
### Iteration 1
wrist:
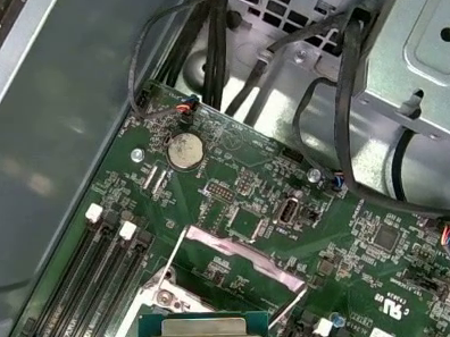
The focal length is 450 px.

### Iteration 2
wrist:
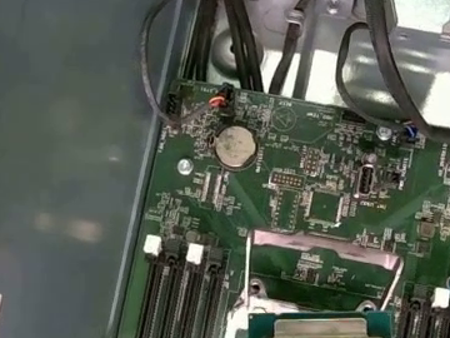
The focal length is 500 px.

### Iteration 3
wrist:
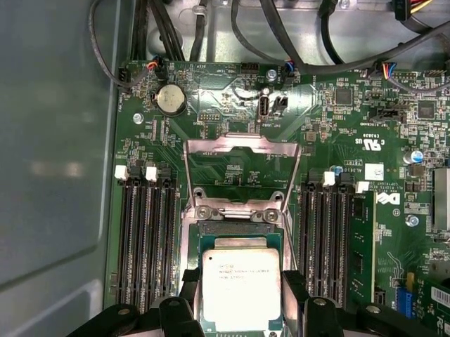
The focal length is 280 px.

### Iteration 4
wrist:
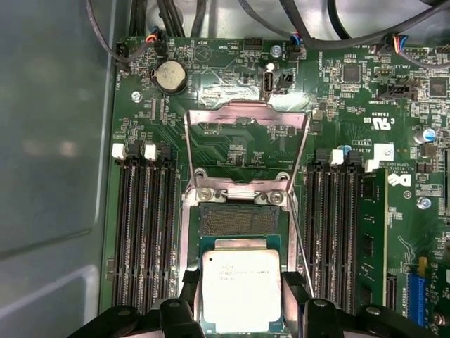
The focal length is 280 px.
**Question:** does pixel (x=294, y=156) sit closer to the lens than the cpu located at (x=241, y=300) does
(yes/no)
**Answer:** no

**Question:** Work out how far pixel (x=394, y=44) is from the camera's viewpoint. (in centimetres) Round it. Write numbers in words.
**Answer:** seventeen centimetres

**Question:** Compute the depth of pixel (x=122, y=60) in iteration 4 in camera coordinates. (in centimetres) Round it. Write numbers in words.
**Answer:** eighteen centimetres

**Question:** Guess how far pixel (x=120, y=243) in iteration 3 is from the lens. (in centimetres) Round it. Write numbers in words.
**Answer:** nineteen centimetres

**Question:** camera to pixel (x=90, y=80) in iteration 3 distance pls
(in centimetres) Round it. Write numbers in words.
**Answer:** seventeen centimetres

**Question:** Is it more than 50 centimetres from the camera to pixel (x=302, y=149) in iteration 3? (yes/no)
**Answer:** no

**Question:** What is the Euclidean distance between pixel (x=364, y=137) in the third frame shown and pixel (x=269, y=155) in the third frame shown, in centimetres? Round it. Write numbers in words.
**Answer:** seven centimetres

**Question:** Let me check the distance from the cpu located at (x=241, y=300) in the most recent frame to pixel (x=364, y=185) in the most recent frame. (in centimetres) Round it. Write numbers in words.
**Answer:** ten centimetres

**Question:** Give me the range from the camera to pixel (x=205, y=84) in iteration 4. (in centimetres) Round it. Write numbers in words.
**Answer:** nineteen centimetres

